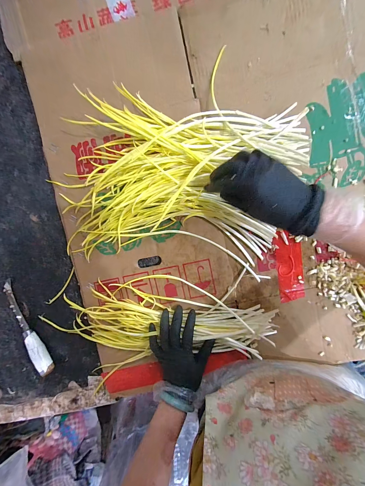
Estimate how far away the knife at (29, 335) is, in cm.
39.4
